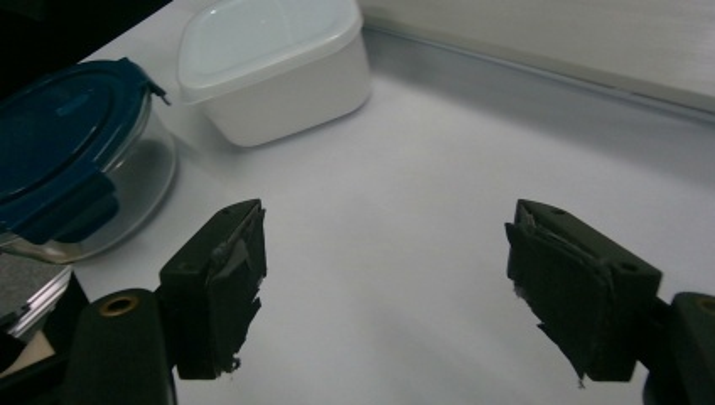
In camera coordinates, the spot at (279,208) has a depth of 235mm.
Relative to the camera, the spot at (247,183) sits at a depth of 254mm.
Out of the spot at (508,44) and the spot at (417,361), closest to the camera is the spot at (417,361).
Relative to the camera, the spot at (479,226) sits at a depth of 195mm.
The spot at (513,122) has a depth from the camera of 227mm.
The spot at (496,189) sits 204mm from the camera.
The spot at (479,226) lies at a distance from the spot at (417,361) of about 76mm.
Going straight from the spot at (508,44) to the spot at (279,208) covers 188mm.
